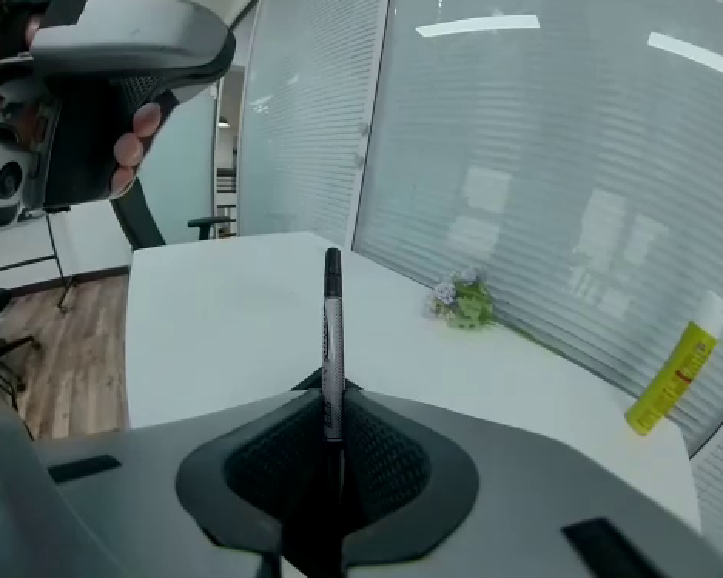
> How far off is the marker at (333, 342) from whoever took this picture in cm? Tell me briefly. If something is missing from the image, reply "not visible".
The camera is 11cm from the marker at (333, 342).
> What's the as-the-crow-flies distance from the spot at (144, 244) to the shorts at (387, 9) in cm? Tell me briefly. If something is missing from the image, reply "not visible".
not visible
